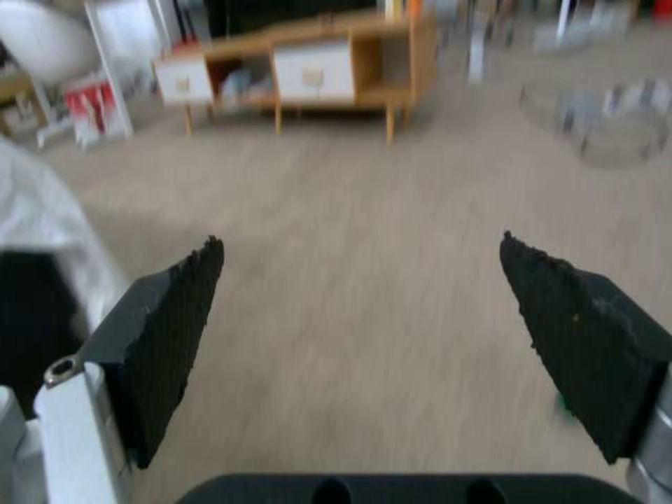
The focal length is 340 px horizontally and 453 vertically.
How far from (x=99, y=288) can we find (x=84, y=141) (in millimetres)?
2274

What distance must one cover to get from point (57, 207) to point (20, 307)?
6.45 inches

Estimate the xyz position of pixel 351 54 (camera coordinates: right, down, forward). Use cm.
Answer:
(6.3, -68.1, 157.7)

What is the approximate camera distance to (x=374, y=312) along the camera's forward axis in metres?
0.890

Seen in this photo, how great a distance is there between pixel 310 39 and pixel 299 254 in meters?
0.942

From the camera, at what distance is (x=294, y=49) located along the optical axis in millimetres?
1721

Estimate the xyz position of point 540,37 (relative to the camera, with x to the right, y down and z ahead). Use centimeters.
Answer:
(145.9, -115.7, 245.1)

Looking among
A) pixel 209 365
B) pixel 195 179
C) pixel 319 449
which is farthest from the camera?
pixel 195 179

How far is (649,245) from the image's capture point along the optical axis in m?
0.909

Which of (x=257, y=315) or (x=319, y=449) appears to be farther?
(x=257, y=315)

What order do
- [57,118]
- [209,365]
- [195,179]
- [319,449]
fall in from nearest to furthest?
[319,449], [209,365], [195,179], [57,118]

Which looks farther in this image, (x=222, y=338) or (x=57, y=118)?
(x=57, y=118)

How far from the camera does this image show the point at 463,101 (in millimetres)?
1910

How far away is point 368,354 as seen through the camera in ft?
2.614

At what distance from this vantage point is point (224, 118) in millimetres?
2444

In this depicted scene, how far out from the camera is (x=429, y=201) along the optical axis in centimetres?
123.1

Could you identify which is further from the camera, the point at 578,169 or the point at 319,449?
the point at 578,169

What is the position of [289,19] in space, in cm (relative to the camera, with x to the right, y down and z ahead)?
(-27.3, -99.2, 194.5)

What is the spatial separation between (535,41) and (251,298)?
8.364 feet

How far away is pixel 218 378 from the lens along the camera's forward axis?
0.815m

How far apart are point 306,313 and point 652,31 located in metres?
2.864

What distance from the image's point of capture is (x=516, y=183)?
1.229m

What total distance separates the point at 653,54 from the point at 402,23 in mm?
1631
